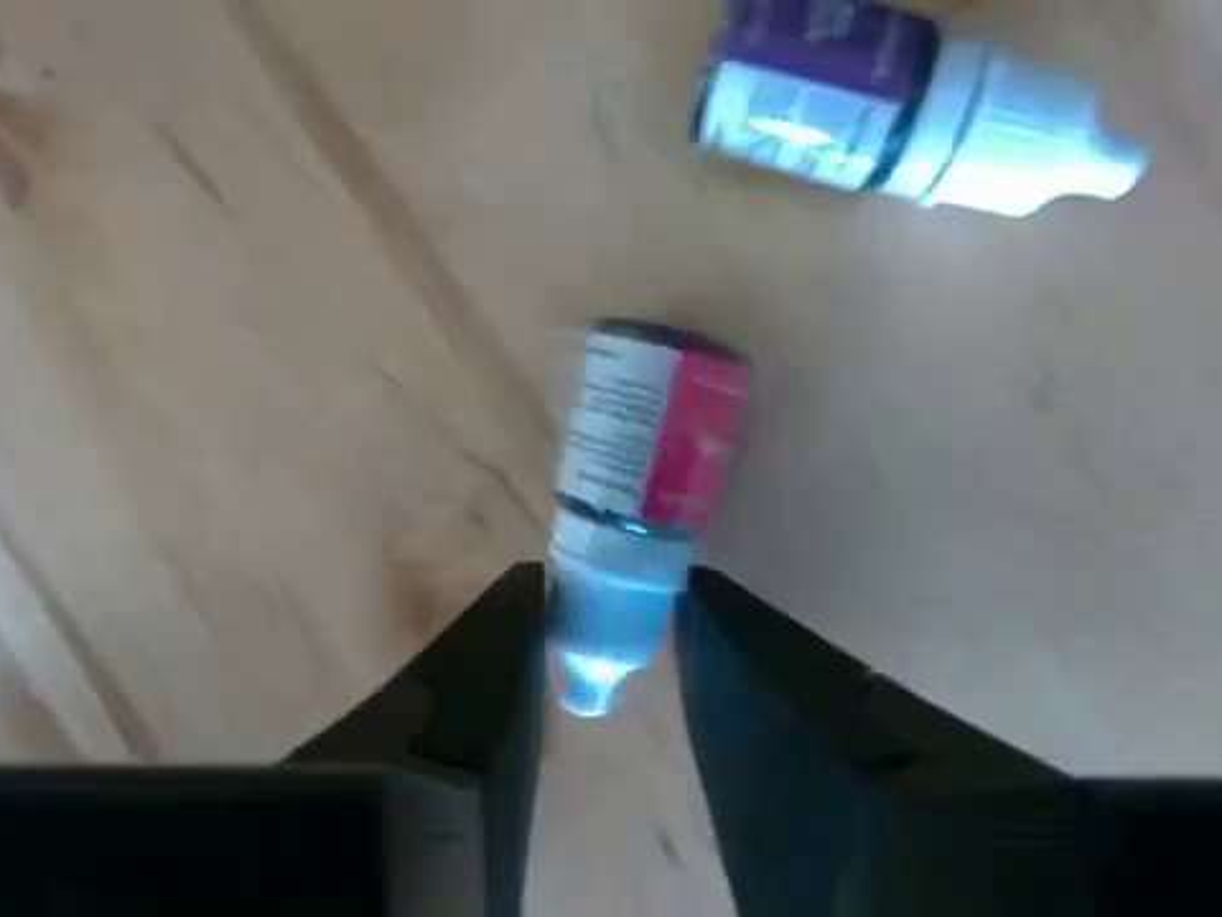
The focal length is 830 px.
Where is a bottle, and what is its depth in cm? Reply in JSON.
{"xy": [869, 103], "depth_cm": 8.5}
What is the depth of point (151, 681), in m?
0.13
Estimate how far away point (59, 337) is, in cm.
12.3
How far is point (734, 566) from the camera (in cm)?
11.0
